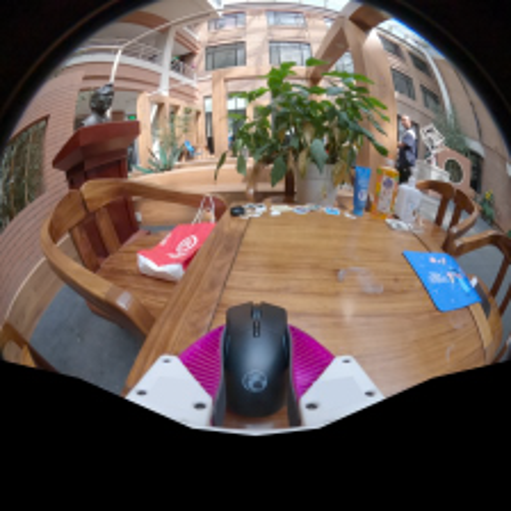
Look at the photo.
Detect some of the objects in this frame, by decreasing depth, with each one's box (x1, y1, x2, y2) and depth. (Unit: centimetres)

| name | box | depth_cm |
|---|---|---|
| green potted plant | [135, 107, 196, 173] | 480.1 |
| green potted plant | [230, 62, 390, 203] | 81.4 |
| wooden chair | [41, 178, 203, 338] | 69.9 |
| red and white bag | [137, 196, 214, 281] | 57.5 |
| blue tube | [354, 167, 372, 217] | 51.3 |
| white bottle | [395, 176, 422, 224] | 50.5 |
| yellow bottle | [372, 160, 399, 219] | 50.0 |

